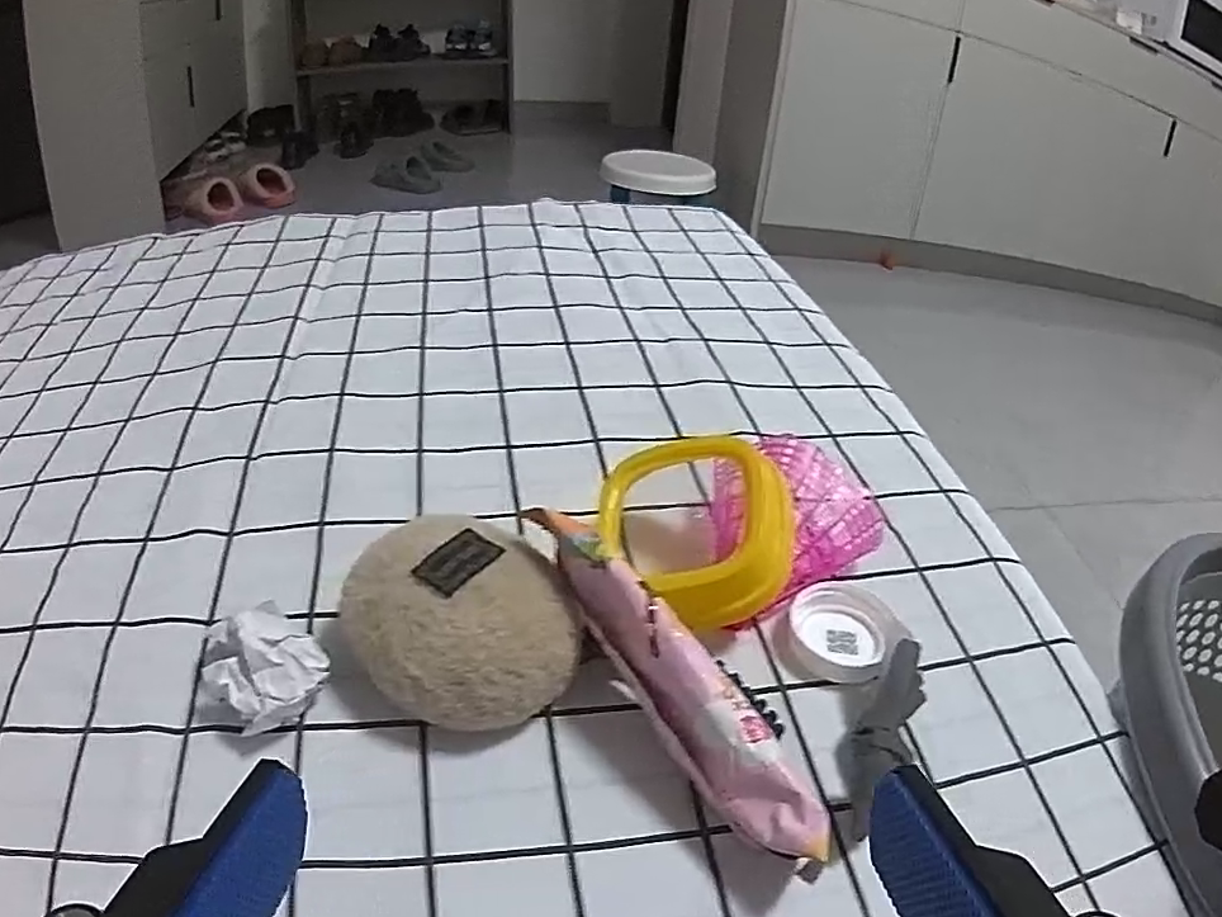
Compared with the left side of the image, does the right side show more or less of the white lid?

More

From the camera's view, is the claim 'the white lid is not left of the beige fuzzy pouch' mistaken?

No

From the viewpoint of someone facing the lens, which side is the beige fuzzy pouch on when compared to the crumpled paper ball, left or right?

Left

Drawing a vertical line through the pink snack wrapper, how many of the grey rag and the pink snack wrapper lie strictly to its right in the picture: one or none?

One

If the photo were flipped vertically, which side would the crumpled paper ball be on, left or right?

Left

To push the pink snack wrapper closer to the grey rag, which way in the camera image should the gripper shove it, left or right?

Right

